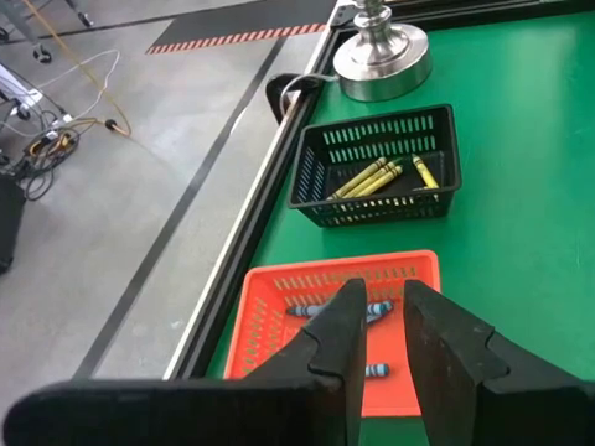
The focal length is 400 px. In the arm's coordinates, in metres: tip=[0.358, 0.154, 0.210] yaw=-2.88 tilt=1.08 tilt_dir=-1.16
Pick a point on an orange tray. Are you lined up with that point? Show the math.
Orange tray: pixel (274, 325)
Where the gripper would land if lowered straight down: below the picture
Gap right in the picture ≈ -0.131 m
Gap up in the picture ≈ 0.100 m
Picture right, in the arm's axes = (cos(yaw), sin(yaw)) = (cos(-2.88), sin(-2.88)) = (-0.966, -0.259)
Picture up, in the arm's axes = (-sin(yaw), cos(yaw)) = (0.259, -0.966)
Move = gap right × picture right + gap up × picture up = -0.131 × (-0.966, -0.259) + 0.100 × (0.259, -0.966) = (0.152, -0.063) m
Target = tip + move = (0.358, 0.154) + (0.152, -0.063) = (0.510, 0.091) m
Distance to move = √(0.152² + (-0.063)²) = 0.165 m
Lined up (within 0.02 m)? 0.165 ≥ 0.02, so no
